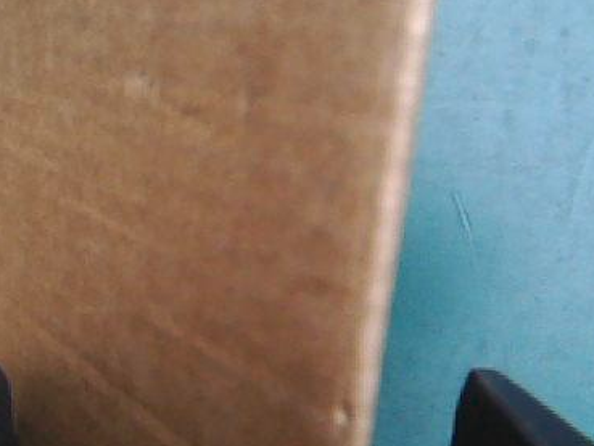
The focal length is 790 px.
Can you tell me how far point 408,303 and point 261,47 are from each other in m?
0.111

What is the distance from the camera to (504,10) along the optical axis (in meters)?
0.171

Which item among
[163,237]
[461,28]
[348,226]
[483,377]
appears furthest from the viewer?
[461,28]

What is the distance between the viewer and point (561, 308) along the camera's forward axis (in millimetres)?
181

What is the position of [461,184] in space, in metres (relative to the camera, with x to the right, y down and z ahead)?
(0.035, -0.008, 0.177)

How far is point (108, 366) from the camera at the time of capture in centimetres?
10.6

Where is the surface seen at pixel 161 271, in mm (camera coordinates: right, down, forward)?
(-16, 6, 95)

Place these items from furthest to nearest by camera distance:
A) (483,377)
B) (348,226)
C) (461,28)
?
(461,28)
(483,377)
(348,226)

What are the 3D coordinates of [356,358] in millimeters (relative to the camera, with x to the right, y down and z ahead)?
(5, 12, 71)

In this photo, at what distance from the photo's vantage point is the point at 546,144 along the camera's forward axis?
17.5cm

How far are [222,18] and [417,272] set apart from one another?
0.107m

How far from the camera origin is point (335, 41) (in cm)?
7.1

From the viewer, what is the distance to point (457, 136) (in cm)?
17.5

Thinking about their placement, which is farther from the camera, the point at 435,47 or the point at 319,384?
the point at 435,47

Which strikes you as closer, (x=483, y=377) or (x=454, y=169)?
(x=483, y=377)

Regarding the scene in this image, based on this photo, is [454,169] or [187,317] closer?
[187,317]

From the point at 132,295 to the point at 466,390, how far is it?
51 mm

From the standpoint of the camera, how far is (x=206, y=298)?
8.8 centimetres

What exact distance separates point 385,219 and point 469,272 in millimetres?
115

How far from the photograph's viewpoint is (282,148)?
77 millimetres

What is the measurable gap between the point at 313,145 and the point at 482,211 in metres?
0.111

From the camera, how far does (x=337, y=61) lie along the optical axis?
0.234 ft

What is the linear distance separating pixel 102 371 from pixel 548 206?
109mm
